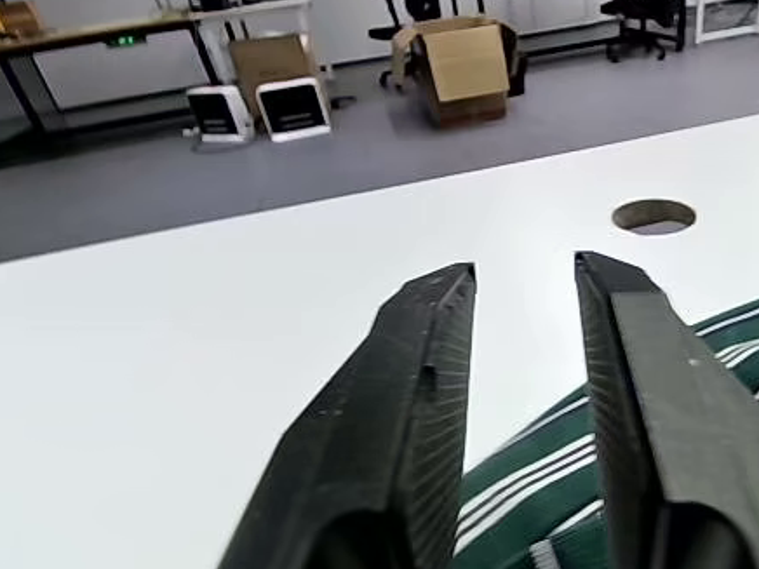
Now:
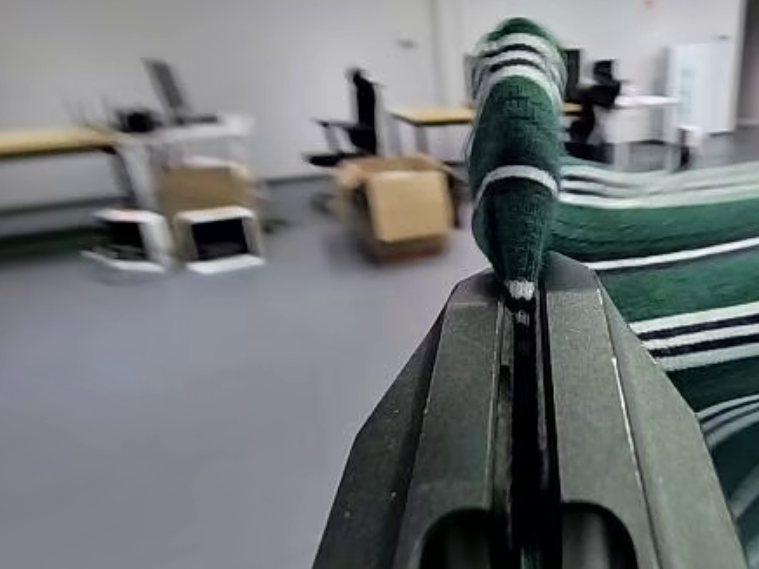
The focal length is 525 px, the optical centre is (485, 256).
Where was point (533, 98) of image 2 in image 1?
moved
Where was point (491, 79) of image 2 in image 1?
moved
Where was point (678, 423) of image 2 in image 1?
on the gripper
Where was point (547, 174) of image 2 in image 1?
moved
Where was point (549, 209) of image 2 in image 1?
moved
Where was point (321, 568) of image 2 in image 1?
on the gripper
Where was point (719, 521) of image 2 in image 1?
on the gripper
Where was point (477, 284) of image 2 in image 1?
on the gripper
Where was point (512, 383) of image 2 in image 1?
on the gripper
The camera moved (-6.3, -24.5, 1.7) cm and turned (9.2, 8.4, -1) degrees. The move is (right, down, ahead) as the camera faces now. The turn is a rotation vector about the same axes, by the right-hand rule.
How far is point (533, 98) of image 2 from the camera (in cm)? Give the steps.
Match in image 1: it moved, so can't triangulate
Estimated depth ≈ 9.3 cm
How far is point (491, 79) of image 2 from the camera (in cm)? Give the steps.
Match in image 1: it moved, so can't triangulate
Estimated depth ≈ 9.7 cm
